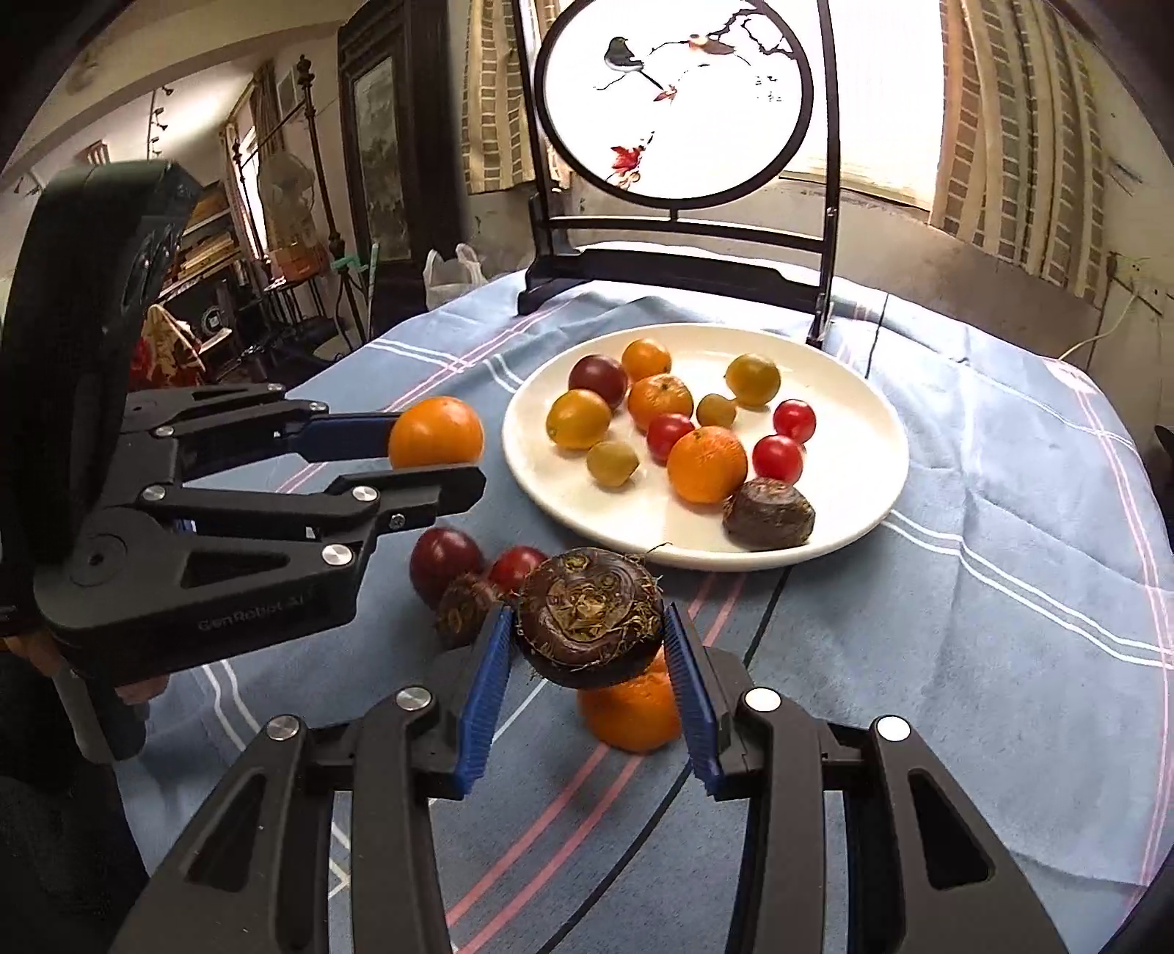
Query: If the screen darkens row by row starting at the bottom, which of the mandarin near column 706, row 461 or the dark brown fruit near column 588, row 607 goes dark first?
(1) the dark brown fruit
(2) the mandarin
Result: 1
Query: If the robot grabbed at the view's centre and missed the red tomato near column 792, row 415, on which side of the red tomato near column 792, row 415 did that attempt land, right or left?
(1) right
(2) left
Result: 2
Query: A vertical line sweeps across the photo from right to left. Which does it reach last, the dark brown fruit near column 588, row 607 or the red tomato near column 792, row 415?
(1) the red tomato
(2) the dark brown fruit
Result: 2
